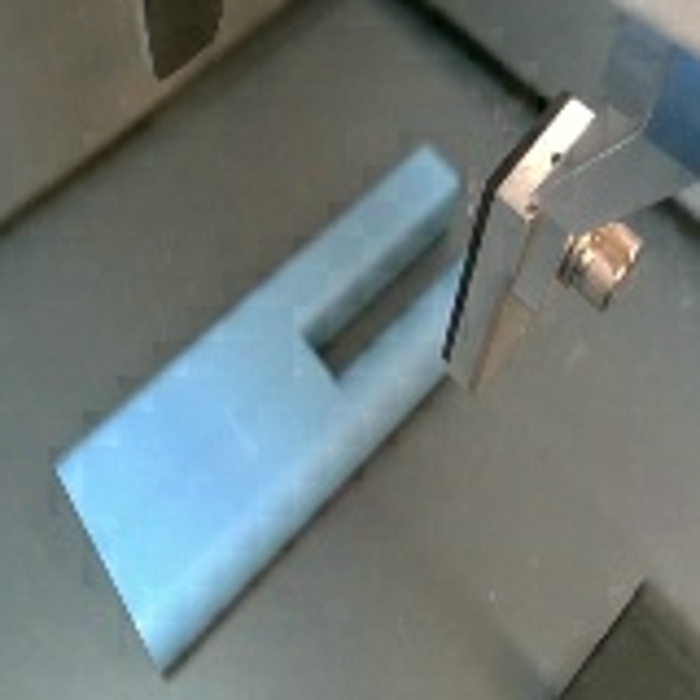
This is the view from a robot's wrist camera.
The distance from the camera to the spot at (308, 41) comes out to 29.4 cm.
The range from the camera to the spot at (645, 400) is 23.6 cm.
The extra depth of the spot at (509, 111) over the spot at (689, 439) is 5.5 cm.
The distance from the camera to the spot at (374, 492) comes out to 21.3 cm.
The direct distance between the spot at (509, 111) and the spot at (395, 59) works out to 5.1 cm.
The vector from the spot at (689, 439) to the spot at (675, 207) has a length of 7.7 cm.
